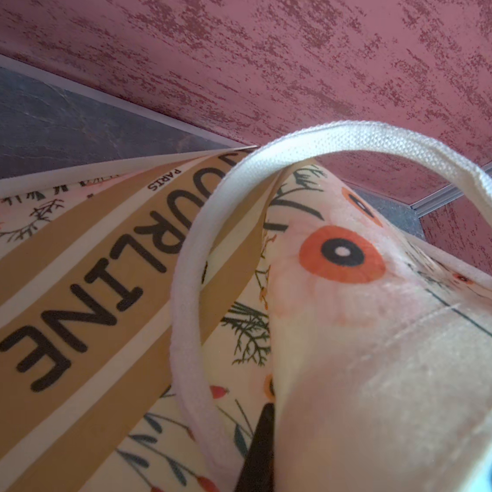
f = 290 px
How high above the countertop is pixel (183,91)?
30 millimeters.
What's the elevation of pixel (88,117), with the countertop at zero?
0 millimeters.
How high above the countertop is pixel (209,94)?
43 millimeters.
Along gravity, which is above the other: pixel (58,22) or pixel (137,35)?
Pixel (137,35).
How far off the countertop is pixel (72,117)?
0 millimeters.
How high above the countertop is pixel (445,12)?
285 millimeters.
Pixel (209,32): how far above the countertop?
116 millimeters.
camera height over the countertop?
312 millimeters.
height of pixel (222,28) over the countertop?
127 millimeters.
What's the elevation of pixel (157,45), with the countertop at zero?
73 millimeters.
